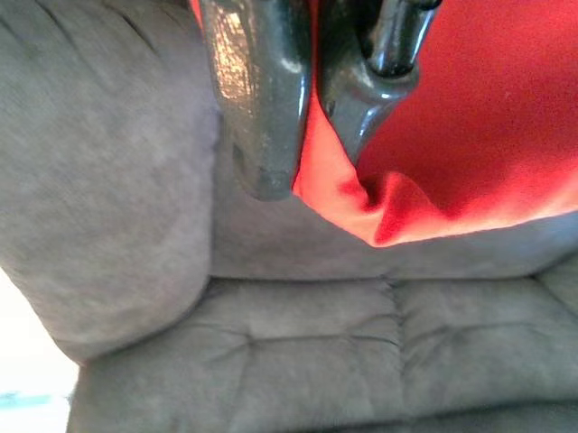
How far away does the surface at (200,403) sit from the point where this was shot?
A. 27.2 inches
B. 42.9 inches
A

How far away does the surface at (400,229) sit from the point where this was shot?
A. 3.1 inches
B. 6.9 inches
C. 4.6 inches
A

How far away does the surface at (556,296) sit from the point where this was shot?
A. 83.2 inches
B. 38.5 inches
B

How far away does the surface at (133,296) sit from the point where this was shot?
A. 21.2 inches
B. 11.1 inches
A

How far away does the surface at (318,188) sit from the point where this was shot?
A. 1.9 inches
B. 2.9 inches
B

How far away does the surface at (267,352) sit from the point where this was shot?
A. 117.5 inches
B. 59.9 inches
C. 30.6 inches
D. 230.3 inches
C

